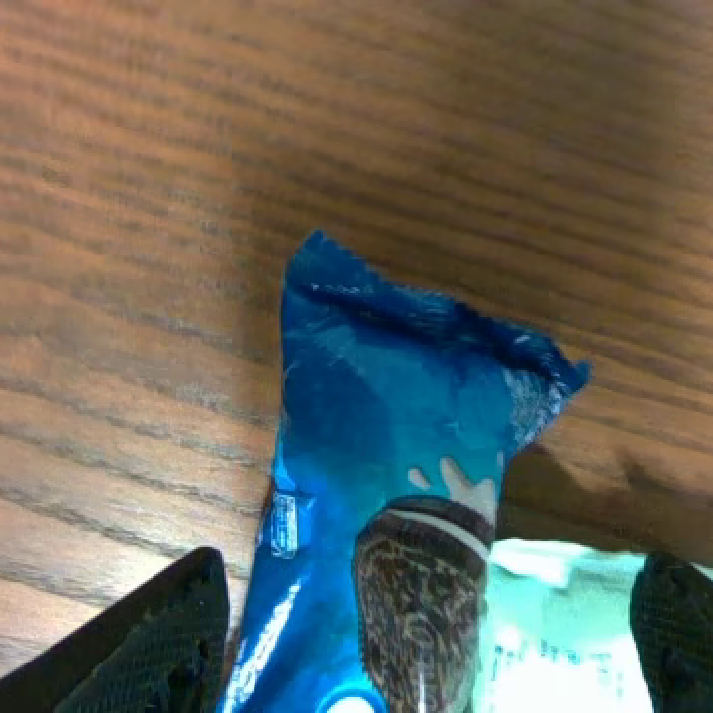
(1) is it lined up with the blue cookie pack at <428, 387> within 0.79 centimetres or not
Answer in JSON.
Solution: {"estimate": false}
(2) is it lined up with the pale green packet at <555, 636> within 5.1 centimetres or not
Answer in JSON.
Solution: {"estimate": true}
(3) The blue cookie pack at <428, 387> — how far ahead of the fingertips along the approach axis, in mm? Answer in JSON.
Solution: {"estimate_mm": 26}
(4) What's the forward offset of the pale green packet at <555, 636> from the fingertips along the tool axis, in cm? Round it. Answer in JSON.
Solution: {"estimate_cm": 1}
